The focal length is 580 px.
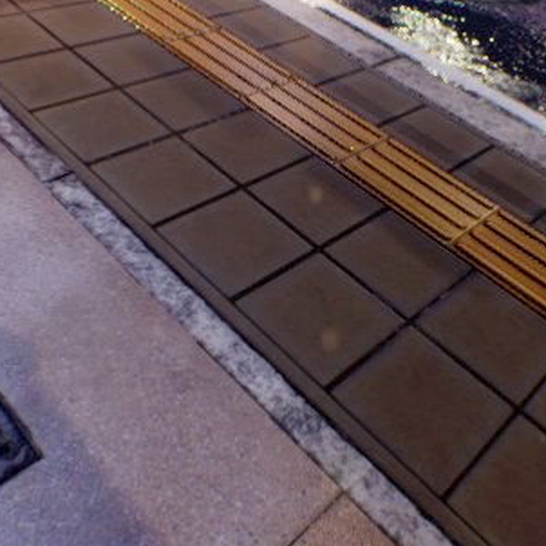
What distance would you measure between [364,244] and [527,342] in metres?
0.53

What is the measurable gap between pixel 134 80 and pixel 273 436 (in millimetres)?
1532

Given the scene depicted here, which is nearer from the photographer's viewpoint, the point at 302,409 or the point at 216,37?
the point at 302,409

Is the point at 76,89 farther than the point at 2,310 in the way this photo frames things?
Yes

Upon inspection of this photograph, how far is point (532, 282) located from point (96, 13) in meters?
2.12

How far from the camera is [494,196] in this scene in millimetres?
1976

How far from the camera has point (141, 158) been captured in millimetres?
1891

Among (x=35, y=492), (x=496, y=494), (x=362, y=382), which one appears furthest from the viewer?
(x=362, y=382)

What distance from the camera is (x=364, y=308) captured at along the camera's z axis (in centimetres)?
155

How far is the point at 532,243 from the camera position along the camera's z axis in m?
1.81

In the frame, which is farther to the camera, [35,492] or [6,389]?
[6,389]

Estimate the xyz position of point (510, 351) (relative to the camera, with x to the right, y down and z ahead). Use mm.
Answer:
(637, 209, 1494)

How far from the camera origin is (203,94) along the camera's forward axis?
7.24 ft

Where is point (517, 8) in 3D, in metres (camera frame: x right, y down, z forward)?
(1.78, -1.91, 3.98)

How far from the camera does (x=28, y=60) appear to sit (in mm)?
2221

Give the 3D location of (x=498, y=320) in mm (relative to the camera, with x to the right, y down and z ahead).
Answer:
(632, 133, 1566)

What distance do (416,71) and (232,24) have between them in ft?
2.89

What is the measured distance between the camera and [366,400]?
1348mm

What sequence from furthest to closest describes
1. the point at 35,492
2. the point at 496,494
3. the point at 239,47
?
1. the point at 239,47
2. the point at 496,494
3. the point at 35,492

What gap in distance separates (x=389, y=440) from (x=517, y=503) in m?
0.30

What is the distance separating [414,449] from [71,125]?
1488 mm

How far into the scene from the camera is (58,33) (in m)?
2.40

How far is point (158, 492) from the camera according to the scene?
3.81ft
